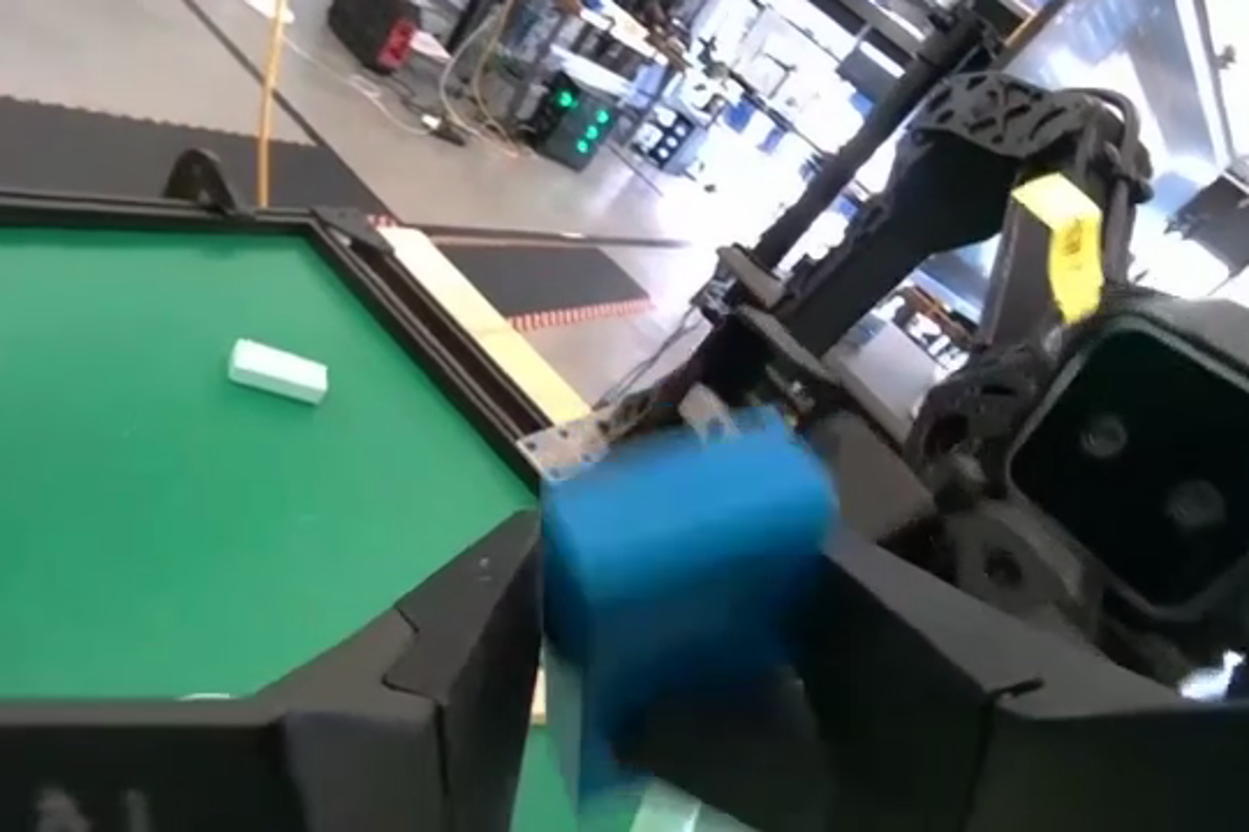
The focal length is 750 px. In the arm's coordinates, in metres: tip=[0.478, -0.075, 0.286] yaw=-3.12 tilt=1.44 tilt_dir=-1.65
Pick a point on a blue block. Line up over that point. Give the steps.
Blue block: pixel (685, 562)
Where the gripper would land: below the picture
Offset right in the picture: about -0.008 m
Offset up in the picture: about -0.021 m (as if seen from straight overhead; perspective puts the point's pixel above the landing spot)
Picture right, in the arm's axes = (cos(yaw), sin(yaw)) = (cos(-3.12), sin(-3.12)) = (-1.000, -0.022)
Picture up, in the arm's axes = (-sin(yaw), cos(yaw)) = (0.022, -1.000)
Move = offset right * picture right + offset up * picture up = -0.008 * (-1.000, -0.022) + (-0.021) * (0.022, -1.000) = (0.008, 0.021) m
Goal = tip + move = (0.478, -0.075) + (0.008, 0.021) = (0.486, -0.054) m
Length of the move = sqrt(0.008^2 + 0.021^2) = 0.022 m
Already lined up (within 0.02 m)? 0.022 >= 0.02, so no
